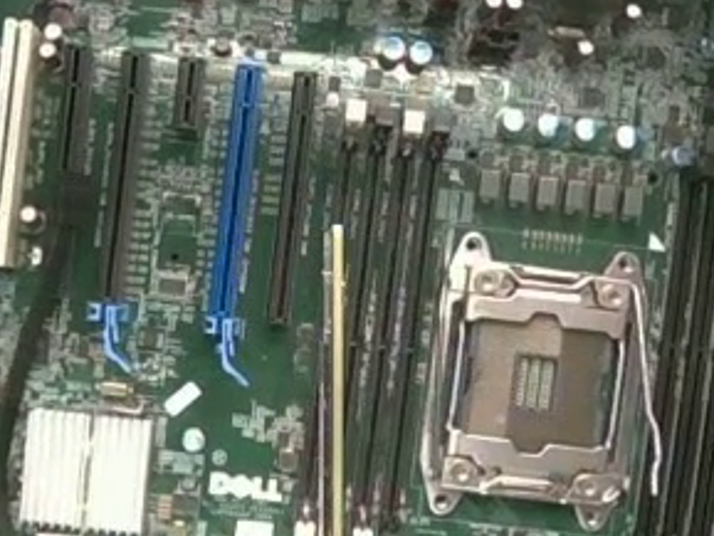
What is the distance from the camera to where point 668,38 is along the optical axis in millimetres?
370

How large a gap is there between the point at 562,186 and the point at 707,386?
0.091 metres

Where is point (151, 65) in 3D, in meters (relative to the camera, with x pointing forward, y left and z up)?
(0.354, 0.075, 0.073)

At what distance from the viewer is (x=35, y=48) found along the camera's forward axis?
345 millimetres

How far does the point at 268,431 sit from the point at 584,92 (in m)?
0.169

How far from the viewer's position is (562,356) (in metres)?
0.359

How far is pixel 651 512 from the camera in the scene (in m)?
0.359

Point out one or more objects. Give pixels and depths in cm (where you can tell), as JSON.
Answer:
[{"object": "motherboard", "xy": [169, 260], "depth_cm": 35.2}, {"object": "ram", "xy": [342, 448]}, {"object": "silver finned heat sink", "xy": [85, 475], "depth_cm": 33.9}, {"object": "processor socket", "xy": [534, 381], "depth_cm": 35.8}]

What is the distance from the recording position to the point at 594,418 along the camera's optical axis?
36.0cm

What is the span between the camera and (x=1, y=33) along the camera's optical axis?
1.146 ft

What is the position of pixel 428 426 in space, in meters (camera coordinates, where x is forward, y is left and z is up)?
(0.356, -0.026, -0.058)

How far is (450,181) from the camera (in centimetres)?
36.1

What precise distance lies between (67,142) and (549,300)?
7.14 inches

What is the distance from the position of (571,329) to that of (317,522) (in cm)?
11.6

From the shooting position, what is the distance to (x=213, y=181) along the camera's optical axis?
0.354 metres
